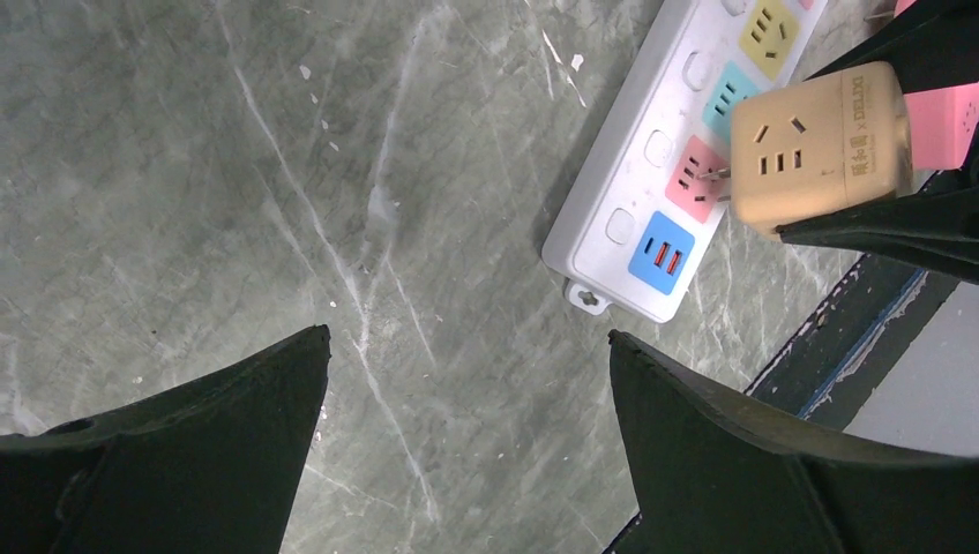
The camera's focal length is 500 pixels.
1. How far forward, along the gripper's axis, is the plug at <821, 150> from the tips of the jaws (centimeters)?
8.1 centimeters forward.
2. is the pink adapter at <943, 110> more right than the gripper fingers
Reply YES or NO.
YES
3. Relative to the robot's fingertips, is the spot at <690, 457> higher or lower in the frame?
In the frame, the spot at <690, 457> appears lower than the robot's fingertips.
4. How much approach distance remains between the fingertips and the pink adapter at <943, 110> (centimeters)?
It's 21.8 centimeters.
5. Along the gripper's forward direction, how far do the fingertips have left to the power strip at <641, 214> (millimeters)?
Approximately 97 millimeters.
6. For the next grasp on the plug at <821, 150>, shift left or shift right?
That's right.
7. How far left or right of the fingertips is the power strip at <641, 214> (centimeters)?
7.9 centimeters to the right or so.
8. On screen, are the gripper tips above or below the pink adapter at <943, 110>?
The gripper tips appear below the pink adapter at <943, 110> in the 2D image.
